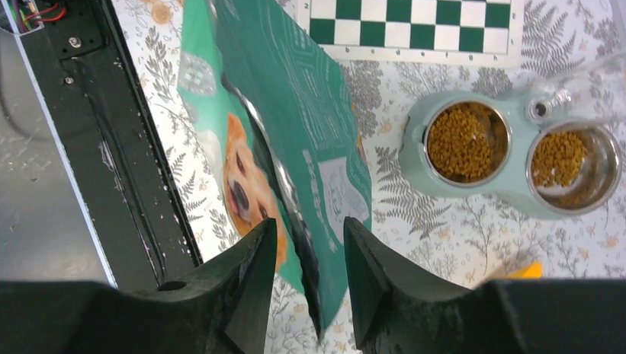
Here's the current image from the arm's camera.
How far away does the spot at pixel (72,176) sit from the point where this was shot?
About 47.6 centimeters
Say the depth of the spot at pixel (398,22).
About 48.5 centimeters
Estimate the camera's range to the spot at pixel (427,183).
About 46.1 centimeters
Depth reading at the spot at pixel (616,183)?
About 44.8 centimeters
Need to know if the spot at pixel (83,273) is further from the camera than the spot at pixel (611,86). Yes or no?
Yes
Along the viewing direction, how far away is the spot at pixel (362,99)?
About 48.9 centimeters
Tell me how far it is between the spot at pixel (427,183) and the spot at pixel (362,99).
About 15.3 centimeters
